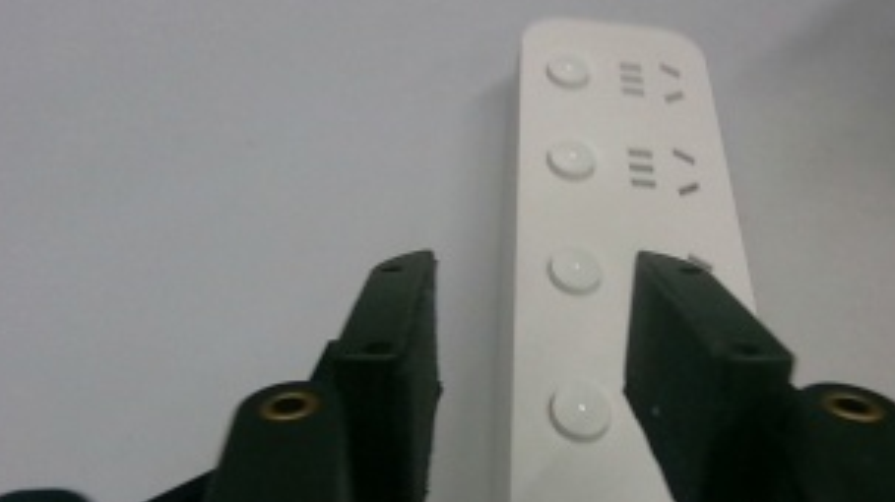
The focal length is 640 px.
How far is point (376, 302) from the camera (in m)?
0.09
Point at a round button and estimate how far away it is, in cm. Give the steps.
Pixel: (580, 400)
Opposite edges: (550, 411), (609, 411)
Size in pixels = 609 - 550 = 59 px
Actual size ≈ 1.5 cm
Distance from the camera = focal length × actual size / size in pixels = 640 × 1.5 / 59 = 16.3 cm
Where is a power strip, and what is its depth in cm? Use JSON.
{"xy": [621, 172], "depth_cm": 20.1}
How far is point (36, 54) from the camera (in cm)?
25.2
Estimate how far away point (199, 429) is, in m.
0.18
